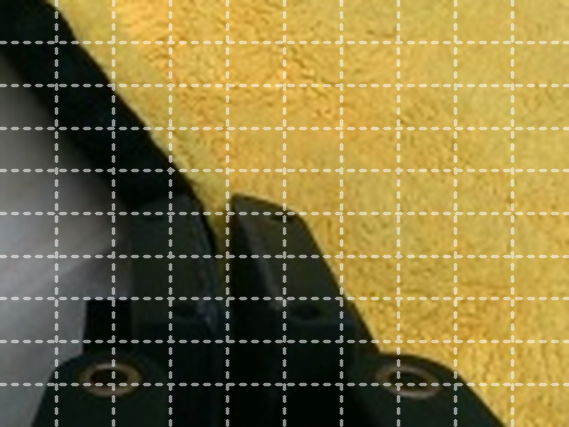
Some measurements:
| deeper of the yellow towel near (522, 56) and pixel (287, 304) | the yellow towel near (522, 56) |
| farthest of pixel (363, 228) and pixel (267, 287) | pixel (363, 228) |
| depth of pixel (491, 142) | 15 centimetres |
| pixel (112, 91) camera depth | 10 centimetres |
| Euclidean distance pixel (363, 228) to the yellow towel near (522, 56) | 6 centimetres |
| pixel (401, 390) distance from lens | 7 centimetres |
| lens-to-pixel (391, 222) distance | 14 centimetres |
